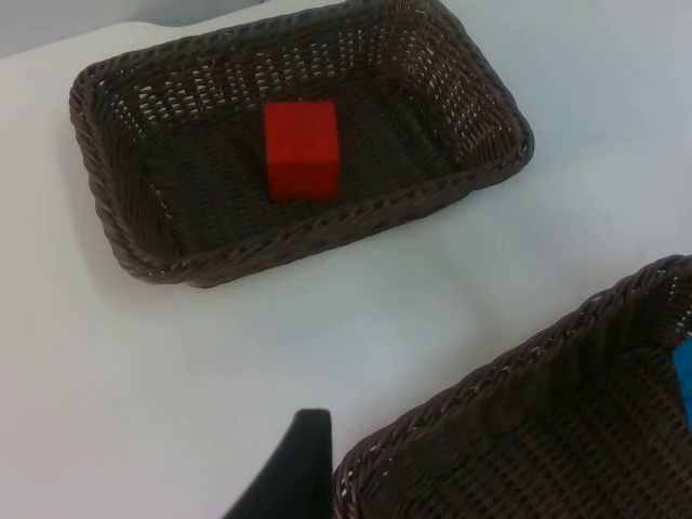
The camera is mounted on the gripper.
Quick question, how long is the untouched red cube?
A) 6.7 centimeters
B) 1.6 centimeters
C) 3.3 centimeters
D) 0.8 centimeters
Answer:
A) 6.7 centimeters
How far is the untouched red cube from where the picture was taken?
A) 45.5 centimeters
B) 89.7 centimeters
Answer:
A) 45.5 centimeters
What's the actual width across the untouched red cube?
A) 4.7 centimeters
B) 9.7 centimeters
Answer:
A) 4.7 centimeters
